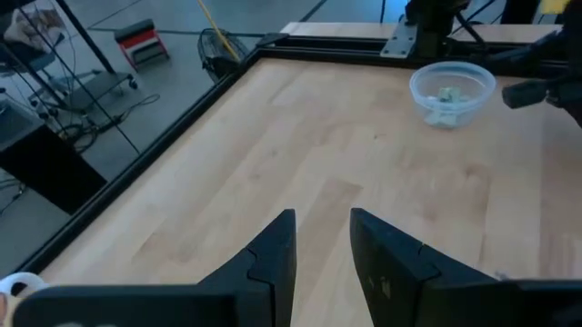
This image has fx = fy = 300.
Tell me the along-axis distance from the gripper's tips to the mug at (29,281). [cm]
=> 15.2
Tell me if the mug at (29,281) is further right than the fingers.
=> no
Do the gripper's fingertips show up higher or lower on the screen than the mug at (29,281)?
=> higher
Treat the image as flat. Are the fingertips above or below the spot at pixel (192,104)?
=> below
